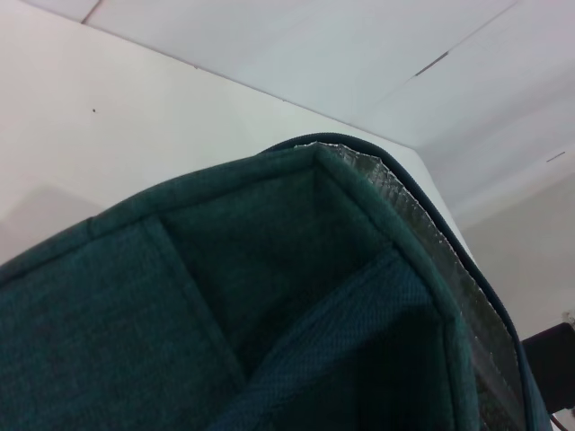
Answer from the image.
Operator: How far does the spot at (90, 104) lie from the point of view of this shot? Answer in centimetres.
Robot: roughly 36.4 centimetres
Operator: Let me know the depth of the spot at (529, 32). Answer in centimetres.
Robot: roughly 65.0 centimetres
Operator: Depth of the spot at (166, 42) from the viewer? Answer in centimetres.
Robot: roughly 44.3 centimetres
Operator: does the spot at (446, 145) exceed 200 centimetres in distance from the camera
Robot: no
Operator: What depth does the camera see the spot at (57, 214) at? Answer in centimetres.
Robot: roughly 30.4 centimetres
Operator: Give me the range from the camera to the spot at (489, 59). Answer in centimetres.
Robot: roughly 67.3 centimetres
Operator: Depth to the spot at (536, 303), please. Answer in centimetres.
Robot: roughly 156.4 centimetres
